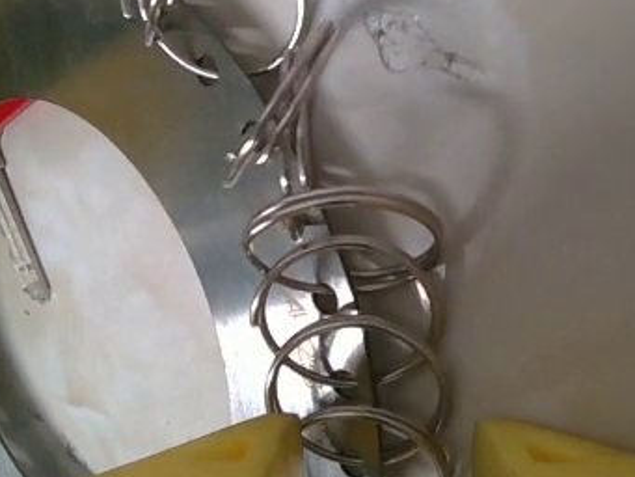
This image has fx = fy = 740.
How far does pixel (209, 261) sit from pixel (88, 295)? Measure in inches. roughly 2 in
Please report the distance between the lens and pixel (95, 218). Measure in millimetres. roughly 137 mm
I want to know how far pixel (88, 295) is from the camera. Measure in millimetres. roughly 145 mm
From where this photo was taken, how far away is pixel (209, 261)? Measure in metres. roughly 0.11 m
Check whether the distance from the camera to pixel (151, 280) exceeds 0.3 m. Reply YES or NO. NO
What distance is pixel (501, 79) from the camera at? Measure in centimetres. roughly 8 cm
